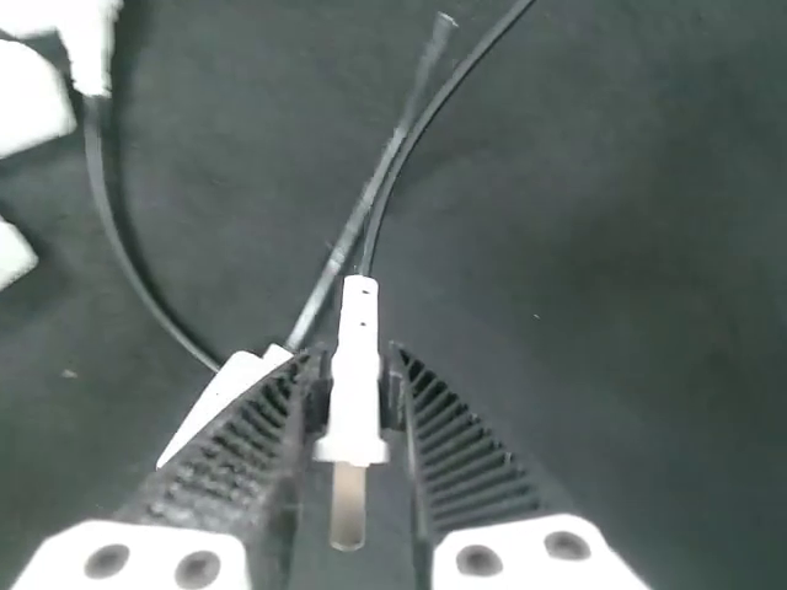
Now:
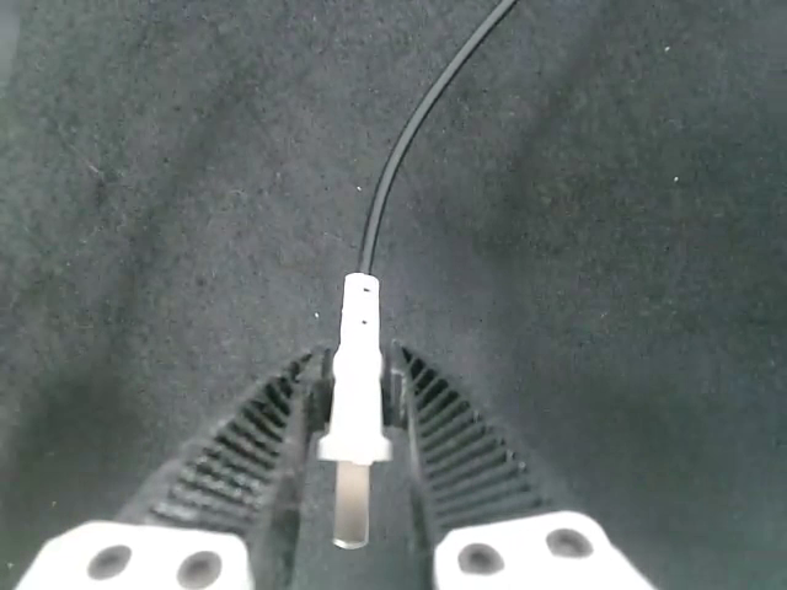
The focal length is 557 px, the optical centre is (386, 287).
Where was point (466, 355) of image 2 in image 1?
[599, 479]
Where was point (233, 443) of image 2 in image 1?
on the gripper
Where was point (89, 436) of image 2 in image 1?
hidden
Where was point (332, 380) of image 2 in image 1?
moved
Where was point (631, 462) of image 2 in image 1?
out of view
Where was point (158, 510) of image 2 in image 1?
on the gripper
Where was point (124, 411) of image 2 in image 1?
hidden
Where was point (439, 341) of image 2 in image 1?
[578, 459]
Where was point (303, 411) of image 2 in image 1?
on the gripper
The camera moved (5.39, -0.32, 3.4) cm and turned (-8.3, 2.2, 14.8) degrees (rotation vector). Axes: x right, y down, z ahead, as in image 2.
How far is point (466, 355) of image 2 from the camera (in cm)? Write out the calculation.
In image 1: (599, 479)
Lens distortion: small
Corrected for the turn = (599, 479) rotated by (8.3, -2.2, -14.8) degrees = (599, 337)
Disparity in x = 599 - 466 = 133 px
Pixels from centre = 599 - 386 = 213 px
Depth = (focal length * move right - pixels from centre * move ahead) / disparity = (557 * 5.39 - 213 * 3.4) / 133 = (3002.23 - 724.2) / 133 = 2278.03 / 133 = 17.1 cm
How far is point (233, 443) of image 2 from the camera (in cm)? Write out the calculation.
In image 1: it moves with the camera, so can't triangulate
Estimated depth ≈ 9.4 cm
